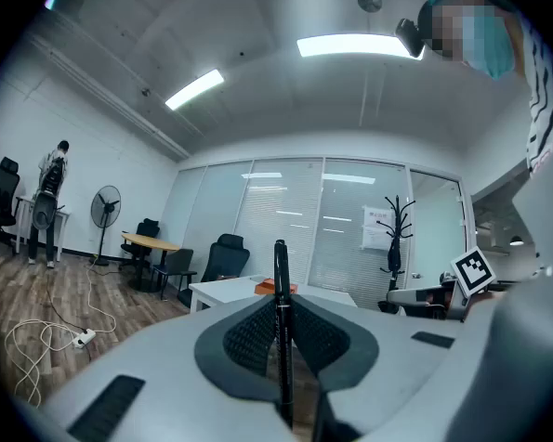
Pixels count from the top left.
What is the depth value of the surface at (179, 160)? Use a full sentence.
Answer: The camera is separated from the surface at (179, 160) by 300 cm.
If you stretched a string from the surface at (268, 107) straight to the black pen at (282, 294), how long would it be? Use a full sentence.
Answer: distance from the surface at (268, 107) to the black pen at (282, 294) is roughly 326 cm
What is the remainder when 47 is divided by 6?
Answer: The remainder is 5, because 6 times 7 is 42.
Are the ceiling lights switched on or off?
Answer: Switched on
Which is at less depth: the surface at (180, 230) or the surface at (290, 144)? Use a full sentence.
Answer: Checking the surface at (180, 230) against the surface at (290, 144), the one with less depth is the surface at (290, 144).
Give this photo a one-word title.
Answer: Office
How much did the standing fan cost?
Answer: Can't tell from the photo
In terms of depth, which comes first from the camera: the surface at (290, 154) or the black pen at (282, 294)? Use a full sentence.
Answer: Measured from the camera, the closer of the surface at (290, 154) and the black pen at (282, 294) is the black pen at (282, 294).
